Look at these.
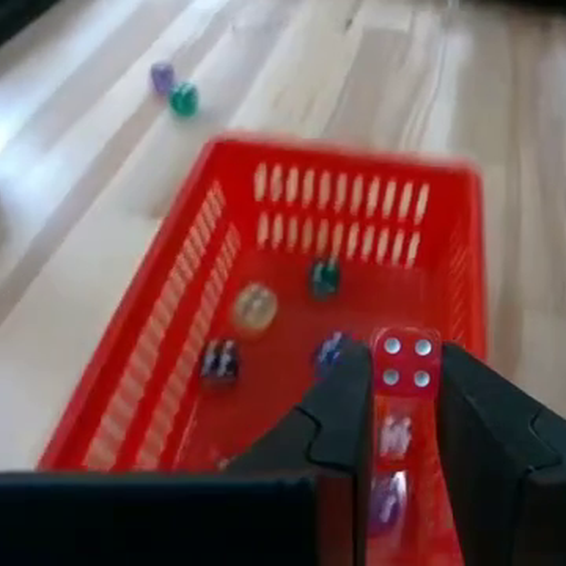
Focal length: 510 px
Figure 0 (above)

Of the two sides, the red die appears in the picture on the right.
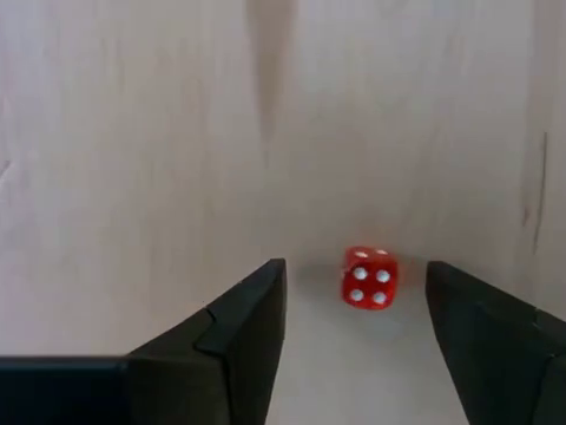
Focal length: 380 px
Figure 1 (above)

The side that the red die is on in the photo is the right.
